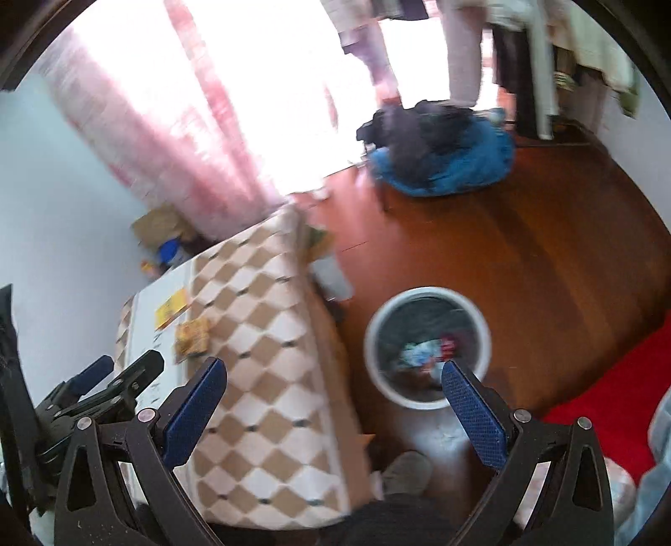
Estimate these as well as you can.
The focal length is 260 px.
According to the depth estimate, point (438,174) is 82 centimeters from the camera.
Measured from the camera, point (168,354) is 44 centimeters away.
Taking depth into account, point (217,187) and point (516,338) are 122 centimeters apart.
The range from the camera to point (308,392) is 34 centimeters.
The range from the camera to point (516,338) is 64 centimeters.
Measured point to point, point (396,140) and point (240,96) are 58 centimeters apart.
